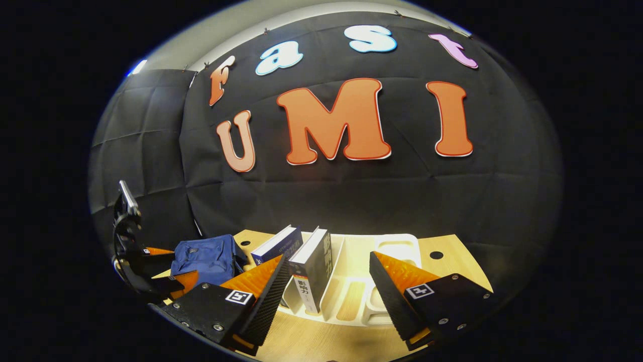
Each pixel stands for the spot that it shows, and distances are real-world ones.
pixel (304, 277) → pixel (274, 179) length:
47.3 centimeters.
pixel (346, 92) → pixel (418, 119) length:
24.3 centimeters.
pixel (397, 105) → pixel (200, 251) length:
89.8 centimeters.
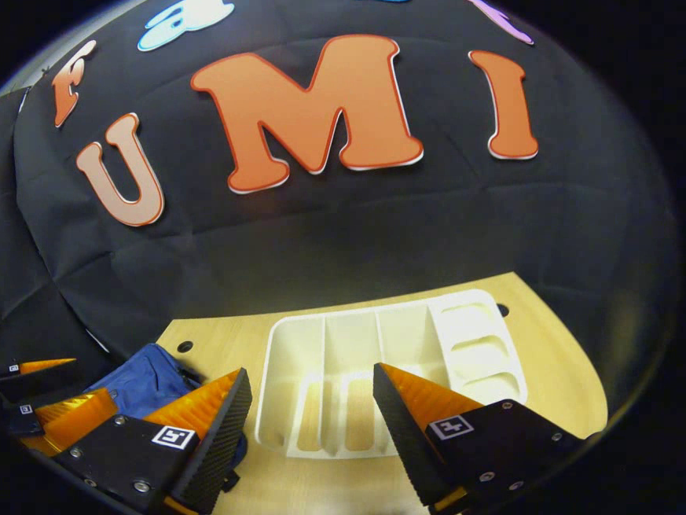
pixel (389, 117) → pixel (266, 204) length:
28.3 centimeters.
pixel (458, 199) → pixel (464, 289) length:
28.9 centimeters.
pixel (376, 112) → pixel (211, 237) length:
42.8 centimeters.
